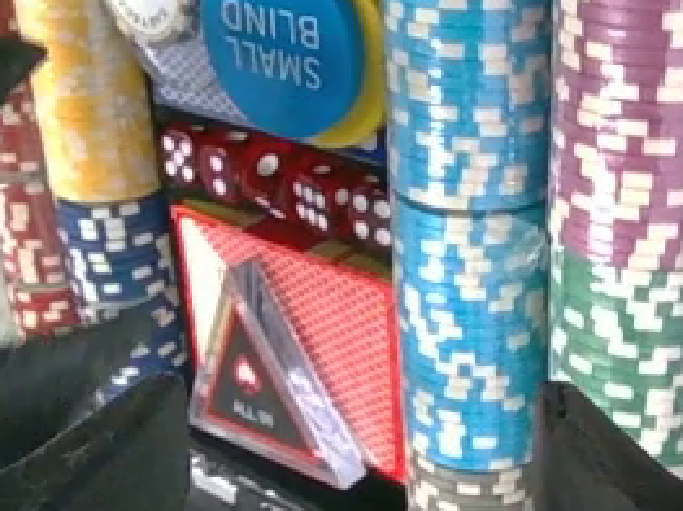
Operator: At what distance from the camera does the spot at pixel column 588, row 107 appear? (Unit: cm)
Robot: 20.7 cm.
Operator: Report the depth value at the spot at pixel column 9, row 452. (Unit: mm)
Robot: 231 mm.
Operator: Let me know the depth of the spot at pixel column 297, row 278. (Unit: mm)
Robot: 320 mm.
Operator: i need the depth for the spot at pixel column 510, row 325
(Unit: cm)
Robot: 25.4 cm.
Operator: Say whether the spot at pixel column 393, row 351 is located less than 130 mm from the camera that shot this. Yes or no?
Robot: No.
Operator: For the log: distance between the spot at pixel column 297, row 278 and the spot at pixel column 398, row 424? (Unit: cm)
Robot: 5.0 cm.
